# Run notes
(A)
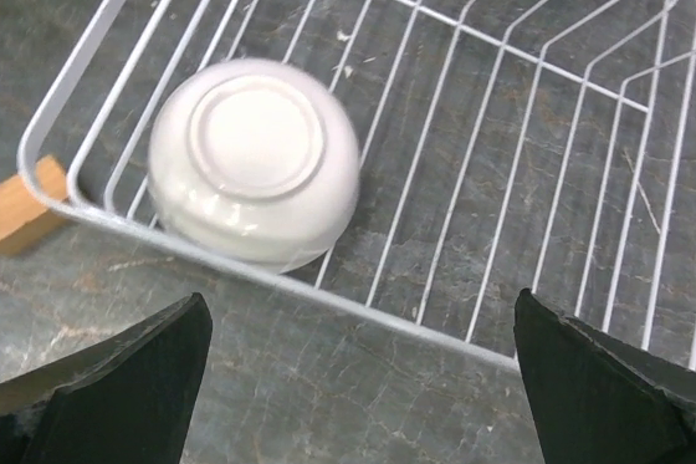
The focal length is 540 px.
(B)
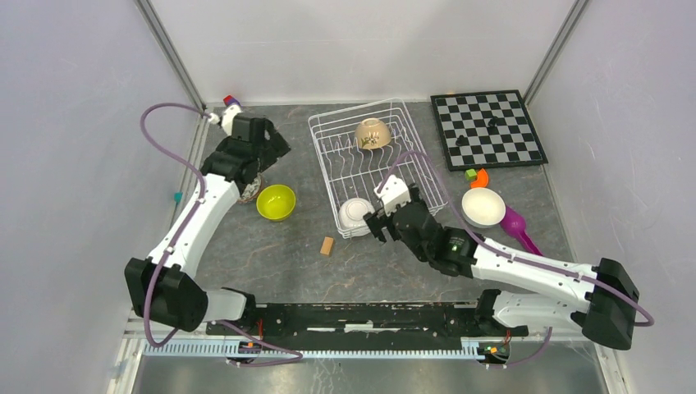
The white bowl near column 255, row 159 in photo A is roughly 3.9 in across.
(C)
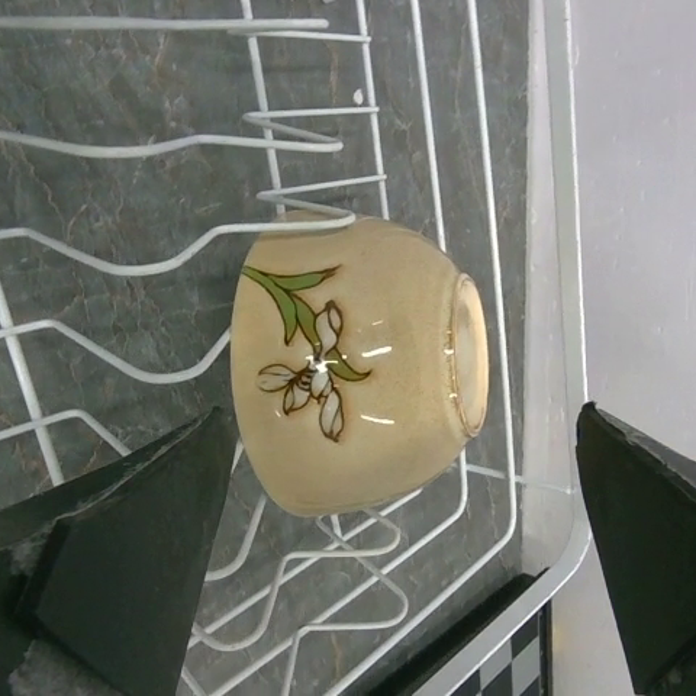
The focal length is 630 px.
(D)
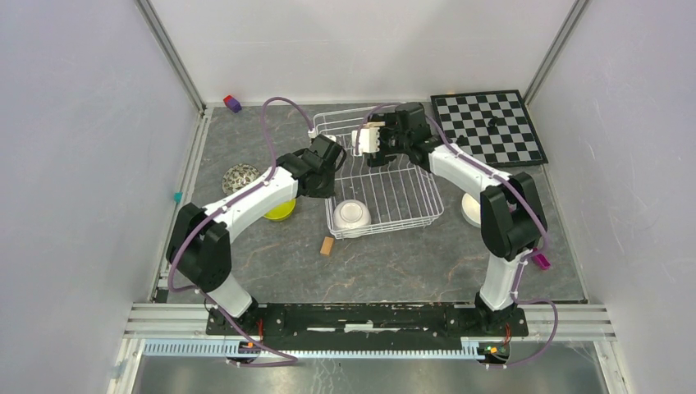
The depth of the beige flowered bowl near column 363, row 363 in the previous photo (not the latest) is 7.0 in.
